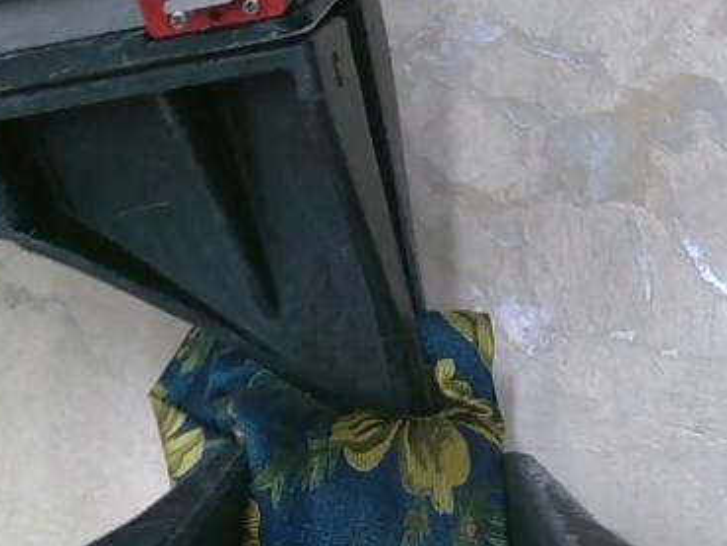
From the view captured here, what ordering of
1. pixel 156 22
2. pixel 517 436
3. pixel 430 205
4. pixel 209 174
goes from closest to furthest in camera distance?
pixel 156 22 < pixel 209 174 < pixel 517 436 < pixel 430 205

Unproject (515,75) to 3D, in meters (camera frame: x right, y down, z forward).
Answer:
(0.039, -0.050, 0.218)

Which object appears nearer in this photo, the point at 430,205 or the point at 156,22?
the point at 156,22

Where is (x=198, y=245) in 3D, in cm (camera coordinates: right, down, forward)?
(-2.8, -0.4, 14.8)

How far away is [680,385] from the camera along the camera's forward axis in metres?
0.183

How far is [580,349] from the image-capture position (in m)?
0.191

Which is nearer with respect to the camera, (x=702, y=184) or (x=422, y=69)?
(x=702, y=184)

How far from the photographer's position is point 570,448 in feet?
0.603

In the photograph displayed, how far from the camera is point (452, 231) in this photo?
208 millimetres

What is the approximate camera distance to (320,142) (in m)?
0.129

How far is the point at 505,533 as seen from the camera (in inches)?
5.52

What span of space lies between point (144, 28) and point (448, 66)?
0.121 metres

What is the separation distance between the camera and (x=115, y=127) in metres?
0.139

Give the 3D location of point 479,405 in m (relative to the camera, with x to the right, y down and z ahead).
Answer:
(0.023, 0.026, 0.165)

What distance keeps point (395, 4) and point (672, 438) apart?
134 mm

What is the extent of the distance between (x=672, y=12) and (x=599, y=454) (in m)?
0.114

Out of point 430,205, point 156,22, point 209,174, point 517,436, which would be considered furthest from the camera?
point 430,205

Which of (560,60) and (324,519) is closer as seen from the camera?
(324,519)

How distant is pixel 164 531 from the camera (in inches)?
4.09

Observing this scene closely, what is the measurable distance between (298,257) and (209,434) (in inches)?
1.96

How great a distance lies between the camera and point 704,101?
205mm

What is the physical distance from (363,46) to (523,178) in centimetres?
6.8
